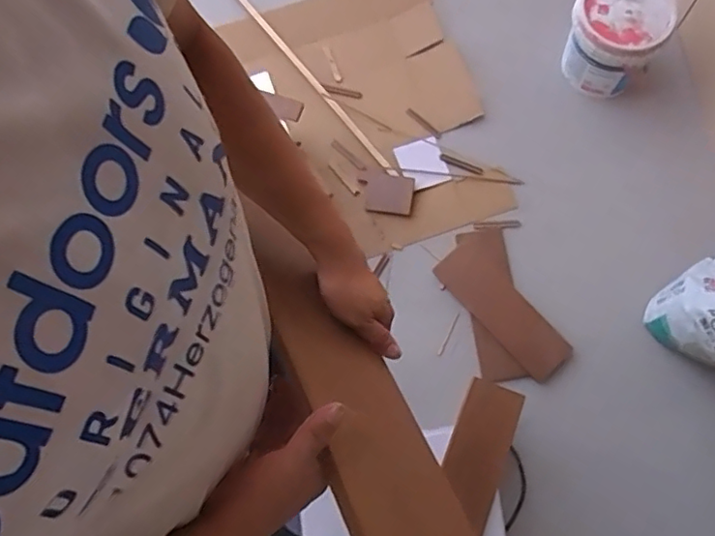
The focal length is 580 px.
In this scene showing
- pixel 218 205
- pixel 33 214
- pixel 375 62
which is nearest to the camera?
pixel 33 214

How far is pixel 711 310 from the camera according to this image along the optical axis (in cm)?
122.7

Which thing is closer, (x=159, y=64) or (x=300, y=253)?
(x=159, y=64)

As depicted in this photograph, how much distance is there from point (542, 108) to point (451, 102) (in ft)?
0.886

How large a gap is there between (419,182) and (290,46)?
0.599m

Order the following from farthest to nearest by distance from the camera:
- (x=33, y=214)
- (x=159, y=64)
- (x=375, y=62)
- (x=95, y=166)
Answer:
(x=375, y=62) → (x=159, y=64) → (x=95, y=166) → (x=33, y=214)

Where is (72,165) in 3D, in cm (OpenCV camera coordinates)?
(-11.5, -4.1, 24.4)

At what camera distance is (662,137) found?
5.051 ft

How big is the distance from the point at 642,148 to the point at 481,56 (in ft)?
1.816

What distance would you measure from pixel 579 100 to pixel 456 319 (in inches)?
29.69

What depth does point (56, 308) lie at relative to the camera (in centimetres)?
23.9

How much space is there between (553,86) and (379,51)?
20.81 inches

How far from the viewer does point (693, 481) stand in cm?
133.0

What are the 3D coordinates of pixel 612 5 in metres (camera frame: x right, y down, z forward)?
(0.648, -0.666, 1.419)

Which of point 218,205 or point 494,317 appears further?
point 494,317

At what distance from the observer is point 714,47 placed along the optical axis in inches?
56.35

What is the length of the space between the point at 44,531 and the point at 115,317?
3.63 inches

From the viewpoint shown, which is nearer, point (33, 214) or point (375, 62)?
point (33, 214)

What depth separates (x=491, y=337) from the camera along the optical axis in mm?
1471

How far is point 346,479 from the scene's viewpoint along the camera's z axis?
46.0cm

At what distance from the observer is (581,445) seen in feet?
4.718

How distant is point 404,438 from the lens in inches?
21.01

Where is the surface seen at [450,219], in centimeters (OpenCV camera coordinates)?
(25.9, -13.5, 158.5)
